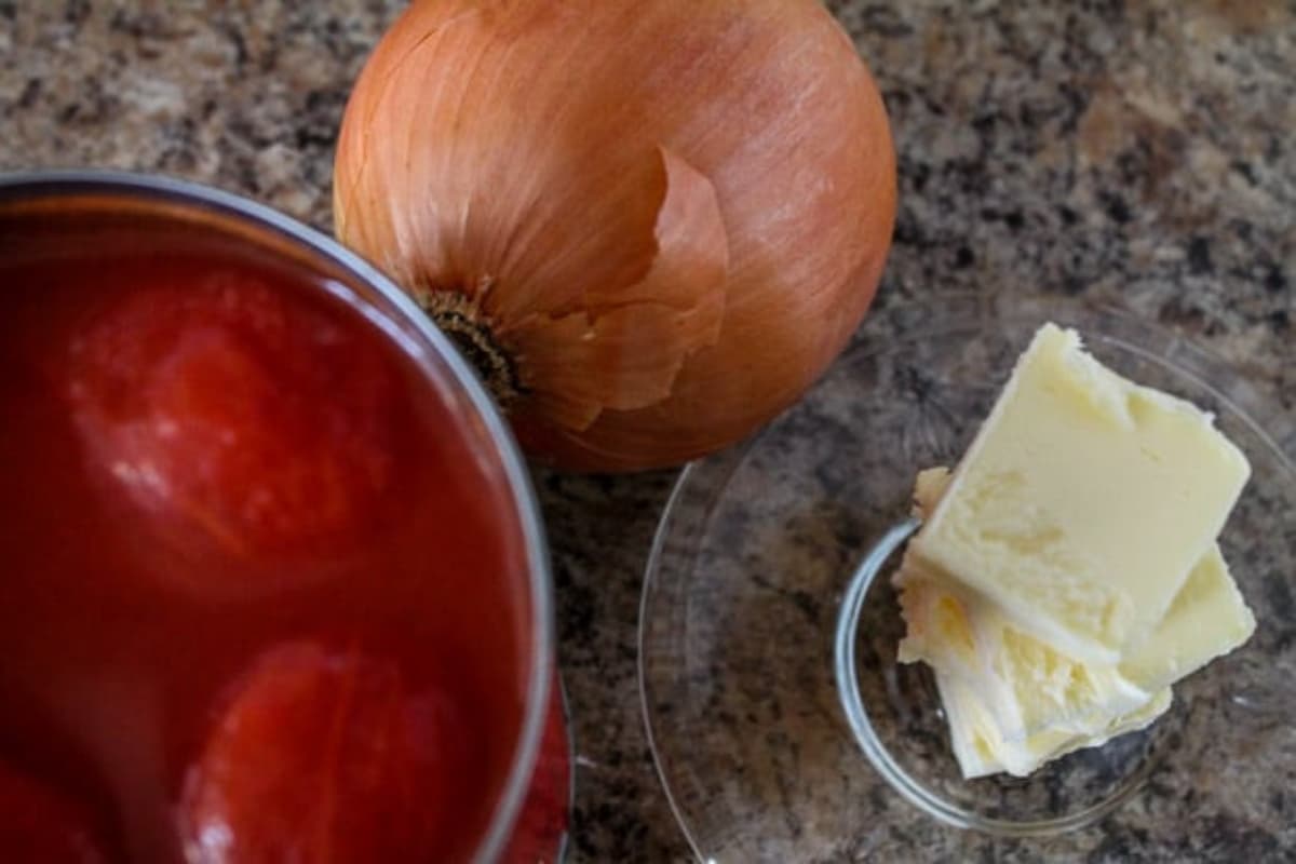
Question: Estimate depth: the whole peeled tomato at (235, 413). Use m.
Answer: 0.273m.

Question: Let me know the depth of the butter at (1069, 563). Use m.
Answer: 0.340m.

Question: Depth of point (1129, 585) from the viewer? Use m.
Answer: 0.338m.

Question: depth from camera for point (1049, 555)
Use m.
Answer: 0.340m.

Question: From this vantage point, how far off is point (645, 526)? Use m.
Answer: 0.378m.

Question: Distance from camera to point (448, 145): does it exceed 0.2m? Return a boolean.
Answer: True

